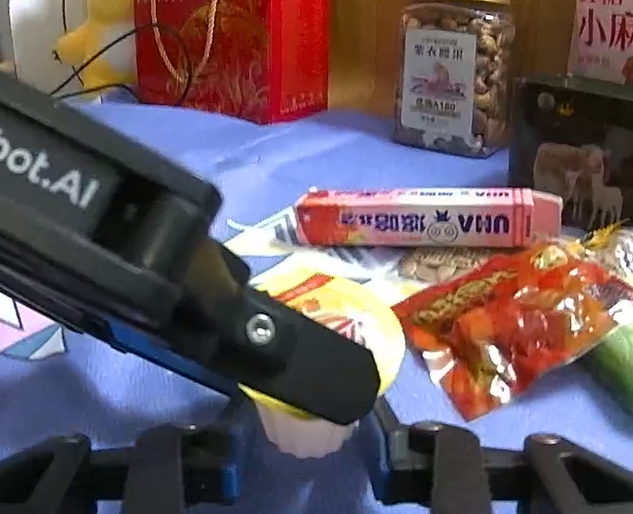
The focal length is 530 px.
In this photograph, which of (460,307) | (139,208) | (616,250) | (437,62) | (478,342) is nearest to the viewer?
(139,208)

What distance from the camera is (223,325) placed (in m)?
0.09

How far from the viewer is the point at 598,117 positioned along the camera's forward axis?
262 mm

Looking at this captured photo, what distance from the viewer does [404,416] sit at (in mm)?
163

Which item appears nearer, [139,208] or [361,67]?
[139,208]

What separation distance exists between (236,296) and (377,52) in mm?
512

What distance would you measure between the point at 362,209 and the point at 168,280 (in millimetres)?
196

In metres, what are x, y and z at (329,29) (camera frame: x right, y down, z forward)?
(0.014, -0.242, 0.532)

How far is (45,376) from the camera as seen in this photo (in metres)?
0.18

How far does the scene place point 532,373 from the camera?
166 millimetres

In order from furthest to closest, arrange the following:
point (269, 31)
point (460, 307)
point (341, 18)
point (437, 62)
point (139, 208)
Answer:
point (341, 18) → point (269, 31) → point (437, 62) → point (460, 307) → point (139, 208)

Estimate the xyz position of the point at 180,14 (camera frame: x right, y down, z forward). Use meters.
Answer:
(-0.140, -0.253, 0.503)

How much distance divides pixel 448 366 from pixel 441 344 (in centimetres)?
1.1

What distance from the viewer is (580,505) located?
63 mm

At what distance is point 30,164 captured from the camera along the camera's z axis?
6.0cm

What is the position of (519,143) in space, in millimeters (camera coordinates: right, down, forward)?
(123, -69, 301)

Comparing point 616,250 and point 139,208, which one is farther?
point 616,250

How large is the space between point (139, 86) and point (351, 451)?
1.805 ft

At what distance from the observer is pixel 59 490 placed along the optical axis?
67 millimetres

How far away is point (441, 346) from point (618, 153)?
0.553 ft

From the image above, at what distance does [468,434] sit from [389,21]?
51.8cm

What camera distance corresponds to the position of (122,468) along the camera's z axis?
0.272 feet

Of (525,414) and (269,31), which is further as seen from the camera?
(269,31)
